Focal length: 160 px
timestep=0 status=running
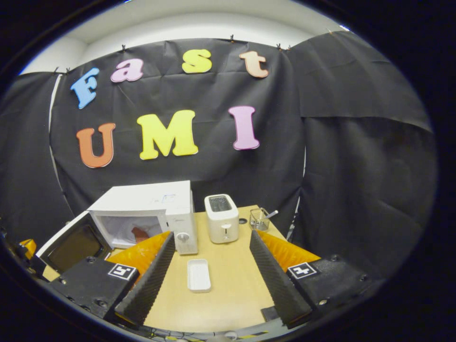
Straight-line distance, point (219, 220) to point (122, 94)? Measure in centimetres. 100.9
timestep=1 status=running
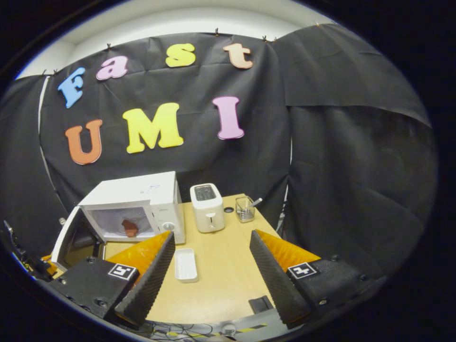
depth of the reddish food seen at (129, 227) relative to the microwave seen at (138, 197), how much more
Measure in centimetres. 7.5
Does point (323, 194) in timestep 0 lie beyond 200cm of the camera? No
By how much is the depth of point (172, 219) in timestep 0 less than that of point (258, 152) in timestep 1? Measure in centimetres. 57.7
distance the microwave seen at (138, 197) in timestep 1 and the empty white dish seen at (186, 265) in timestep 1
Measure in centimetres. 33.3
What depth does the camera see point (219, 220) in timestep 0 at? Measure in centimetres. 56.9
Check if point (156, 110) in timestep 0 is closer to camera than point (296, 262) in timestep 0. No
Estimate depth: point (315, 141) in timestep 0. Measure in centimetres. 89.0
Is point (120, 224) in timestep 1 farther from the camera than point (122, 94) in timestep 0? No
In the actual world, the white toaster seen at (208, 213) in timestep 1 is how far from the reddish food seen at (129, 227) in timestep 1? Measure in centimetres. 37.4
